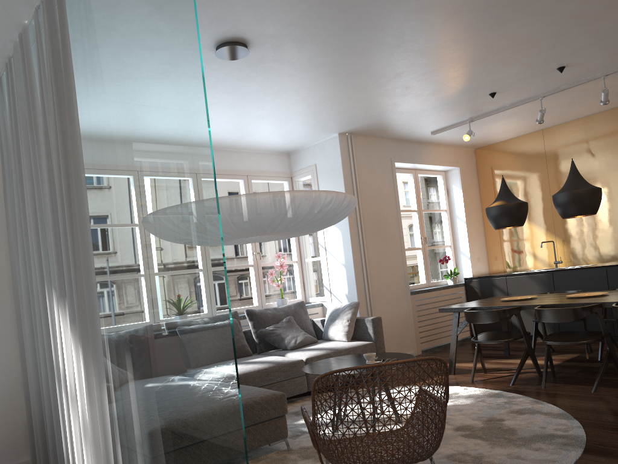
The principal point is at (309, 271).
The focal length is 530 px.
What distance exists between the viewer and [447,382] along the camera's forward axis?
2.58m

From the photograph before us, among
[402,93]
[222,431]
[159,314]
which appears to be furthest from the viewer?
[402,93]

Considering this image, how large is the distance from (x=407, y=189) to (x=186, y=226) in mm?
52240

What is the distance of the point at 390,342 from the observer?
654 cm

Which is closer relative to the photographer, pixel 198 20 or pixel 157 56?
pixel 157 56

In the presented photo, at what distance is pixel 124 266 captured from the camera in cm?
250

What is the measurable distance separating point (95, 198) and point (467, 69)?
3434 mm

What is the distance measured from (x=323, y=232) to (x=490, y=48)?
9.74 ft

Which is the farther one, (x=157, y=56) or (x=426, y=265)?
(x=426, y=265)

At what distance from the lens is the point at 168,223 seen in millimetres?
2120

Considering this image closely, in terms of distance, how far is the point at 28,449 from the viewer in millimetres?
3937

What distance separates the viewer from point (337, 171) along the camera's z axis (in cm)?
633

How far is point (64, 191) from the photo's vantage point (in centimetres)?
275

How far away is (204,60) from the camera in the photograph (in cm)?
387

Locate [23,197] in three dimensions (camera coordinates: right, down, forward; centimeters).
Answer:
(-186, -48, 347)

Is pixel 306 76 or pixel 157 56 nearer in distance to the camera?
pixel 157 56

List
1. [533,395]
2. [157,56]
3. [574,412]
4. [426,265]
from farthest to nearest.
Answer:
[426,265]
[533,395]
[574,412]
[157,56]

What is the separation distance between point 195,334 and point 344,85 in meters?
3.36

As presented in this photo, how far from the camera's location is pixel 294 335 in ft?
18.2

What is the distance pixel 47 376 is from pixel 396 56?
3.40 metres

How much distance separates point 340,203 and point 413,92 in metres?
2.36

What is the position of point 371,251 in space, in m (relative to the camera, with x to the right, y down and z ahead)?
(0.76, -0.25, 6.46)

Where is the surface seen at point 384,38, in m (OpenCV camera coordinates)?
(0.55, -1.68, 3.84)
